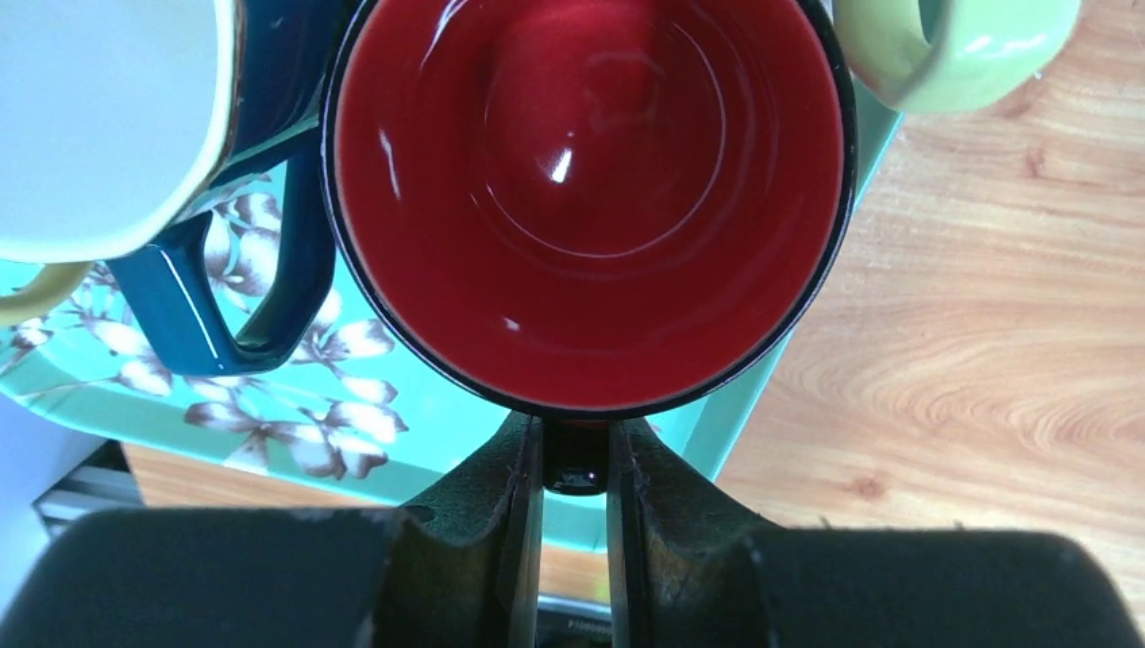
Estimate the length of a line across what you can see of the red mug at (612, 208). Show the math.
True span ≈ 8.1 cm
Opposite edges: (335, 208), (847, 208)
Span in the image = 847 - 335 = 512 px
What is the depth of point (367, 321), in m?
0.22
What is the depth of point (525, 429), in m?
0.11
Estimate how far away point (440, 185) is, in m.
0.11
